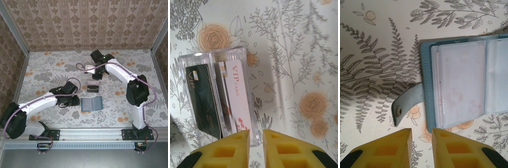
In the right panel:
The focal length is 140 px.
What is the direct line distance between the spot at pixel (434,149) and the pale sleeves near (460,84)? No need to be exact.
9 cm
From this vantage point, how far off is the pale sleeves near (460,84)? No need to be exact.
15 cm
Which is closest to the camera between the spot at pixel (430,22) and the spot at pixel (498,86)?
the spot at pixel (430,22)
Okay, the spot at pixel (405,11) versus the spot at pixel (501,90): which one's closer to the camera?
the spot at pixel (405,11)
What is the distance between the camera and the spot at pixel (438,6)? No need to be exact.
13 cm
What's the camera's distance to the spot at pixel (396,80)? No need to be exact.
14 cm
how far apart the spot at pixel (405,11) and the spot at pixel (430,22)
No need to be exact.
3 cm
